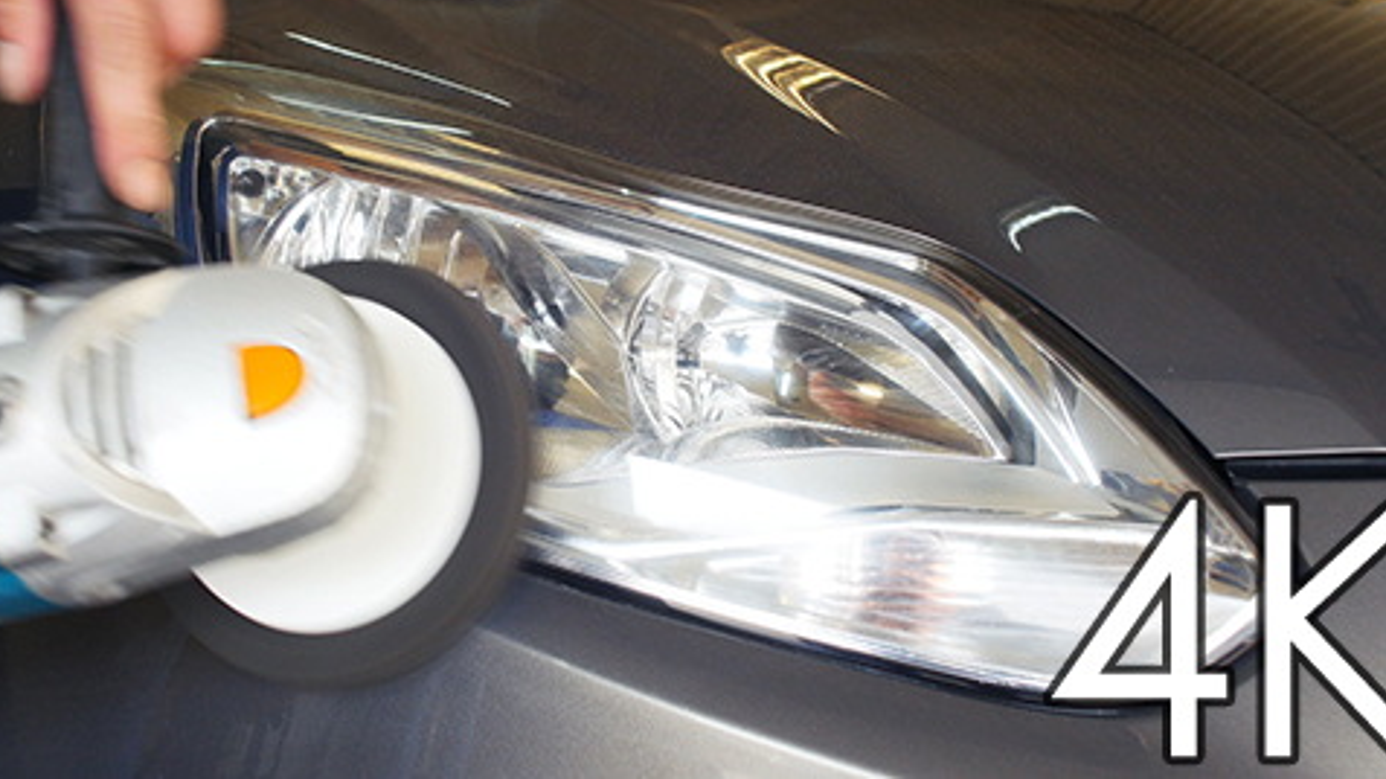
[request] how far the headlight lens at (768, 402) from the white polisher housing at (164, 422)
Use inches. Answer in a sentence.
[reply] The white polisher housing at (164, 422) lies at a distance from the headlight lens at (768, 402) of about 12.2 in.
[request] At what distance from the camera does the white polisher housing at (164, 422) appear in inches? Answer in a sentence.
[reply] Measured from the camera, the white polisher housing at (164, 422) is 25.9 in away.
